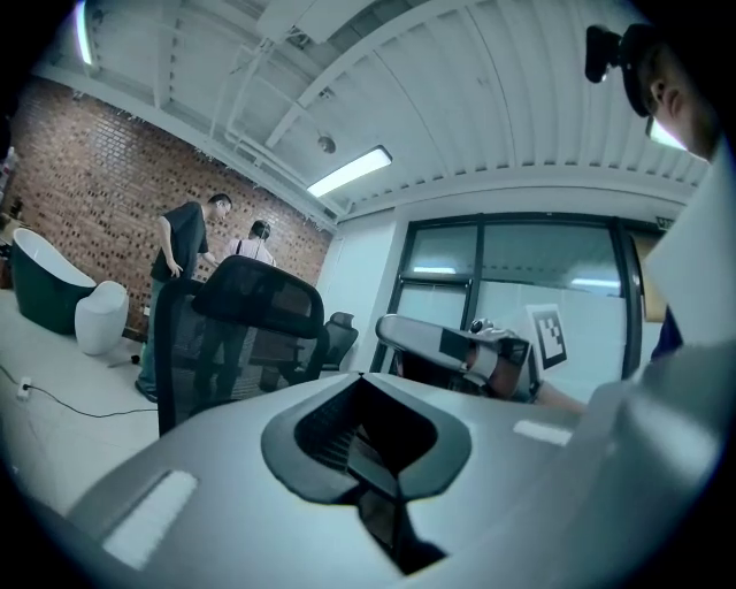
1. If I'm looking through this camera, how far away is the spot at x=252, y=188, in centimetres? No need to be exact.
200 centimetres.
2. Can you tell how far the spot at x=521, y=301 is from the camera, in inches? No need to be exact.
53 inches.
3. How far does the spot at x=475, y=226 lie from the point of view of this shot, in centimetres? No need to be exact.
187 centimetres.
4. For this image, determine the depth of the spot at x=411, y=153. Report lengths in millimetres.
1588 millimetres.
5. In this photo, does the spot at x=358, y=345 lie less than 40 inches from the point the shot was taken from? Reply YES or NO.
NO.
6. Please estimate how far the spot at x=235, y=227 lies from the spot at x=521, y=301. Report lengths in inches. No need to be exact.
134 inches.
